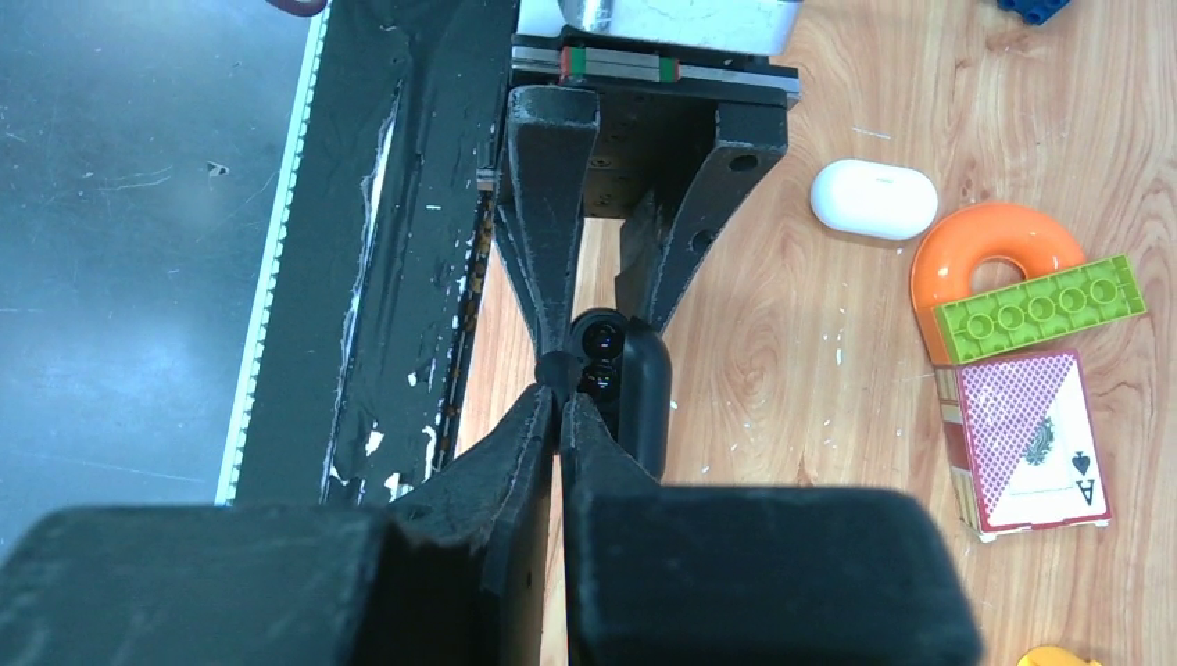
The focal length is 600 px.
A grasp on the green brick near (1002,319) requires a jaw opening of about 32 millimeters.
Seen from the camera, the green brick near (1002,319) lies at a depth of 310 millimeters.
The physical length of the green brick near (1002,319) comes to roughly 100 millimeters.
